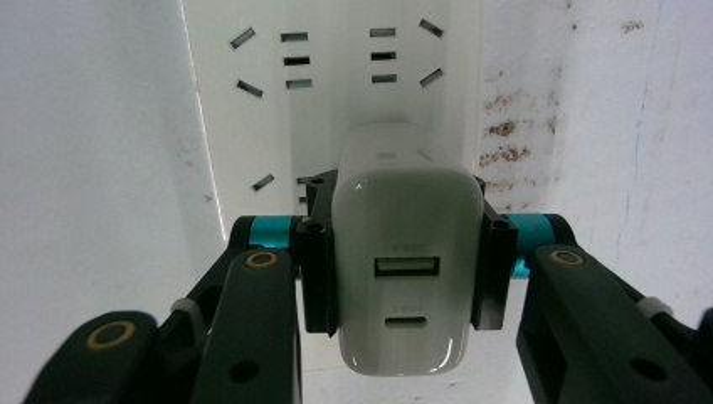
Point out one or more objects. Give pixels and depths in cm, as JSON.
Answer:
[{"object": "white USB charger", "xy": [406, 276], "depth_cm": 8.0}]

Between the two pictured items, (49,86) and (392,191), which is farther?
(49,86)

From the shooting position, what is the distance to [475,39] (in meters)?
0.108

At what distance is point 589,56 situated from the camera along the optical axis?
0.140 m

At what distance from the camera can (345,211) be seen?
0.075 metres

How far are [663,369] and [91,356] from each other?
80mm

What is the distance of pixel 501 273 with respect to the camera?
0.269ft

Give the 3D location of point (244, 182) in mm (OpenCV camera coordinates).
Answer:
(-35, -6, 115)

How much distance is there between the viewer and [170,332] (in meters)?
0.063

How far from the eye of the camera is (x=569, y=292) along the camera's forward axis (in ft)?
0.209

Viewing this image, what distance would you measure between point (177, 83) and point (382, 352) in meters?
0.113

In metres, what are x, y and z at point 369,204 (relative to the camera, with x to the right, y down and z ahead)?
(0.003, 0.001, 0.074)

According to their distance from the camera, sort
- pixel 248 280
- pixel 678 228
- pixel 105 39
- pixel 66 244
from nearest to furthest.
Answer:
pixel 248 280 < pixel 105 39 < pixel 66 244 < pixel 678 228

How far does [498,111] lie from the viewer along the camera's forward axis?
143 mm

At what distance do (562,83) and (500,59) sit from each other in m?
0.028

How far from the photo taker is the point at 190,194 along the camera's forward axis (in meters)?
0.143

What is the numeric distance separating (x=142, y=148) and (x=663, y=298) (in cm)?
24.8
